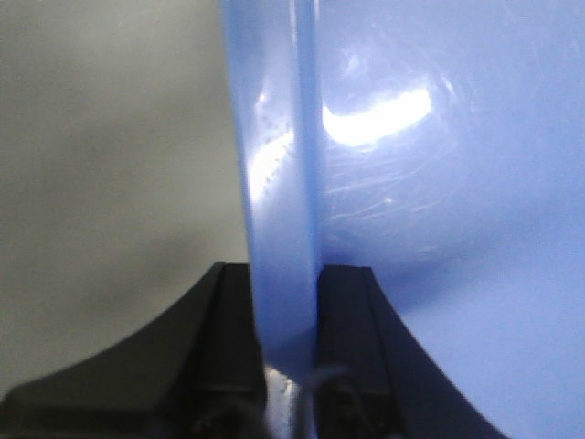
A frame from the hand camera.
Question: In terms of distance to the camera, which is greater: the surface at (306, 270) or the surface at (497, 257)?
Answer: The surface at (497, 257).

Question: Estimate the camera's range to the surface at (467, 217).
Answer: 13.7 cm.

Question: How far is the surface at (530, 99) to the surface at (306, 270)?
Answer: 8.7 cm.

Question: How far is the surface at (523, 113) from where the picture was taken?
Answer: 13.0 cm.

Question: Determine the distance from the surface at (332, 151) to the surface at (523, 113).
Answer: 5.6 cm.

